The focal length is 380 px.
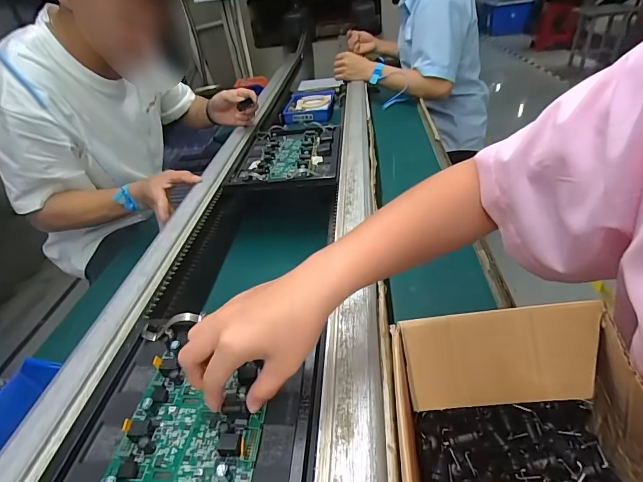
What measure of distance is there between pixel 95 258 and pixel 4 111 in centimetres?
33.8

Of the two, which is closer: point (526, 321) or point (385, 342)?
point (526, 321)

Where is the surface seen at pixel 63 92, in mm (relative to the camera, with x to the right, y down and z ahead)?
(-448, -259, 654)

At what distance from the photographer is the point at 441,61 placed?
0.96 meters

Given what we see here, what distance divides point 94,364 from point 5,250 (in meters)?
1.58

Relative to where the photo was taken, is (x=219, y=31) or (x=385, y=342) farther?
(x=219, y=31)

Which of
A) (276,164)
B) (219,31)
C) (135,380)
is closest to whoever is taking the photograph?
(135,380)

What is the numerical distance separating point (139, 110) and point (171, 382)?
672 mm

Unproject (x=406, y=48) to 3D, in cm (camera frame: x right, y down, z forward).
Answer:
(24.1, -54.4, 106.3)

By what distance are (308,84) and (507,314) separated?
1290 mm

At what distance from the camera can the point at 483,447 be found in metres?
0.28

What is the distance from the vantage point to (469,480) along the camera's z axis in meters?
0.27

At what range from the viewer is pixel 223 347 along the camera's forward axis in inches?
10.57

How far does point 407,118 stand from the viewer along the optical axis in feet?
3.39

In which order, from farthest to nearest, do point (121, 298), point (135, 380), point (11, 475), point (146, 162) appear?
1. point (146, 162)
2. point (121, 298)
3. point (135, 380)
4. point (11, 475)

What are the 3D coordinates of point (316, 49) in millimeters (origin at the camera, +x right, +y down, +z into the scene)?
(-26, -932, 1834)

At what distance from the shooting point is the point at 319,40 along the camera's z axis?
5.947 feet

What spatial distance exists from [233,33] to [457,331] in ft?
4.87

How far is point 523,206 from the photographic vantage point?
285 millimetres

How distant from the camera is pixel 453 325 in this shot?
26.9 centimetres

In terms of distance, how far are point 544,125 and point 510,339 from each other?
0.15 meters

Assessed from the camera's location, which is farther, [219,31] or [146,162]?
[219,31]

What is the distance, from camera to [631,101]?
0.20 metres
